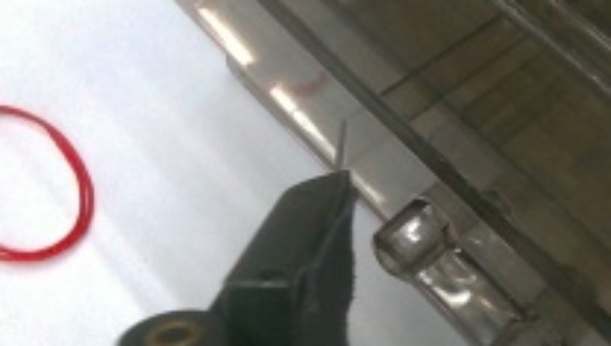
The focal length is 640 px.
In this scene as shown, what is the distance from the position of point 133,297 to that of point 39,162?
0.174 feet

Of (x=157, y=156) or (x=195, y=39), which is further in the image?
(x=195, y=39)

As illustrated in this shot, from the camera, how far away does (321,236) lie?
85mm

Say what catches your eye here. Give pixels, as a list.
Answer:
- box [574, 45]
- clear latch [468, 291]

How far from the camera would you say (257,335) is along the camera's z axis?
0.245ft

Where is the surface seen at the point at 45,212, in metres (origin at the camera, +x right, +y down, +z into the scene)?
(-0.073, 0.012, 0.200)

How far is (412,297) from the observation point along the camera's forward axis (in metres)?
0.187

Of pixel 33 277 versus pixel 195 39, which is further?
pixel 195 39

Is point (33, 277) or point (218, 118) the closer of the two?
point (33, 277)

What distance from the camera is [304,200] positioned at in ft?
0.314

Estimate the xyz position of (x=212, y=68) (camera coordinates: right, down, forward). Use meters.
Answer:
(-0.030, -0.035, 0.228)

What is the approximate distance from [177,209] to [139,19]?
0.076 m

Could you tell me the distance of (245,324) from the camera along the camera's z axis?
2.93 inches

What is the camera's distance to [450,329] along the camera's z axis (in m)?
0.182

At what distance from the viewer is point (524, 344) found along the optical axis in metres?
0.087

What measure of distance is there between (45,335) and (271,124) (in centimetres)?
8.9

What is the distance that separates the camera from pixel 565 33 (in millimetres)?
88

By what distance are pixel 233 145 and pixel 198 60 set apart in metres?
0.037
